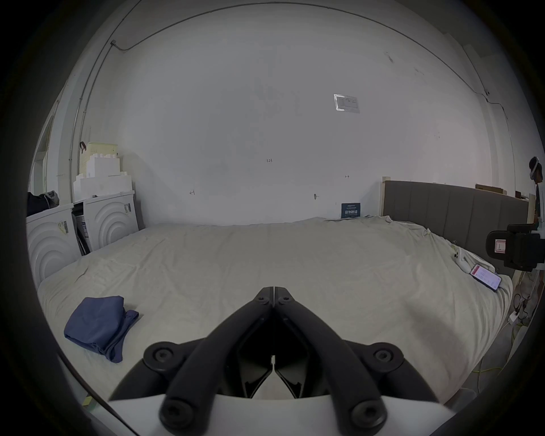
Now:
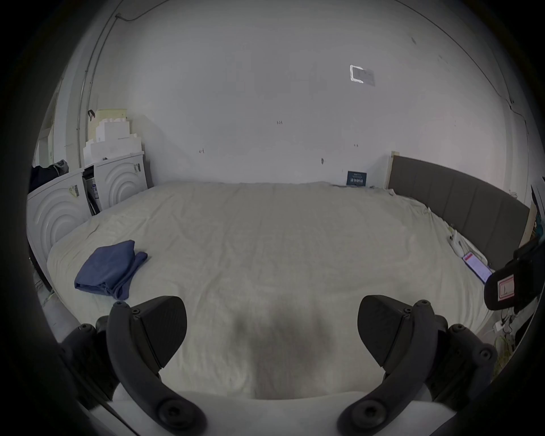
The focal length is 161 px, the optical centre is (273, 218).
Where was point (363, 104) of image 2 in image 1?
[350, 133]
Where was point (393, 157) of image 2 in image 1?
[385, 182]
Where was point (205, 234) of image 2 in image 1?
[199, 290]
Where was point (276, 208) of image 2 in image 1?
[274, 254]
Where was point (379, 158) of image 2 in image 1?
[371, 186]
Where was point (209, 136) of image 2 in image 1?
[199, 177]
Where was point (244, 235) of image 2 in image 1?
[243, 289]
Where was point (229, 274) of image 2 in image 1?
hidden
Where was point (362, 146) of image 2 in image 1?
[353, 177]
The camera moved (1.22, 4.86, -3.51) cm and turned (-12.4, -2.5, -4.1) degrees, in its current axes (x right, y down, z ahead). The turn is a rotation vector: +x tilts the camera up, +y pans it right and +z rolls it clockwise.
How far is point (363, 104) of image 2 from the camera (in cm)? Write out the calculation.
Same point in image 1: (350, 133)
Lens distortion: too large to triangulate
Estimated depth: about 92.4 cm
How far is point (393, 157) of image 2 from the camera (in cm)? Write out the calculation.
Same point in image 1: (385, 182)
Lens distortion: too large to triangulate
Estimated depth: about 97.3 cm
